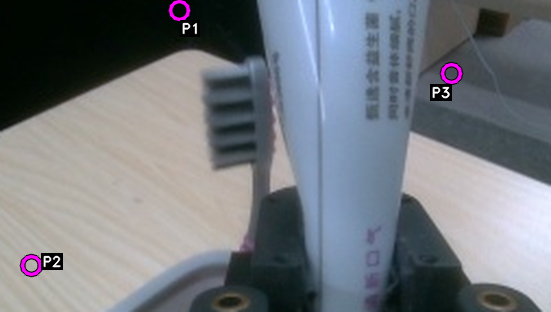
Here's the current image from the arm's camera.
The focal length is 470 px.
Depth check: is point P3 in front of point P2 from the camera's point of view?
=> no
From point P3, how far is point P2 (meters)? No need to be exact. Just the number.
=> 1.7
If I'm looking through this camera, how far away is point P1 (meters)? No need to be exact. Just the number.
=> 1.2
